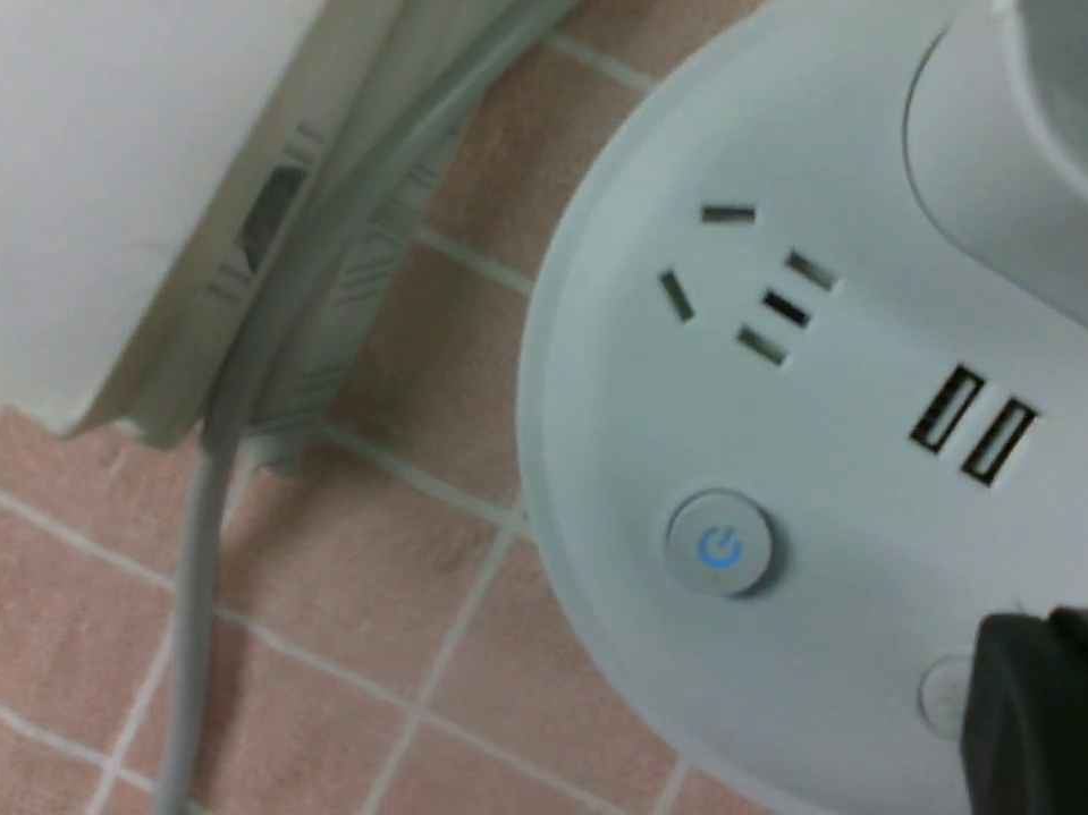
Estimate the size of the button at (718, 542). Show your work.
Actual span ≈ 1.5 cm
Edge pixels: (667, 534), (771, 552)
Apparent span = √((771 - 667)² + (552 - 534)²) = 106 px
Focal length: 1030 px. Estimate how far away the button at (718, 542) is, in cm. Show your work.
Depth = focal length · actual span / apparent span = 1030 · 1.5 / 106 = 14.6 cm
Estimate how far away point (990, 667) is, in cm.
10.0
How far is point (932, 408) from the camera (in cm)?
14.8
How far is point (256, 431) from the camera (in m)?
0.18
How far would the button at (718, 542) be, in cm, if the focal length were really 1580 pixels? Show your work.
Depth = focal length · actual span / apparent span = 1580 · 1.5 / 106 = 22.4 cm
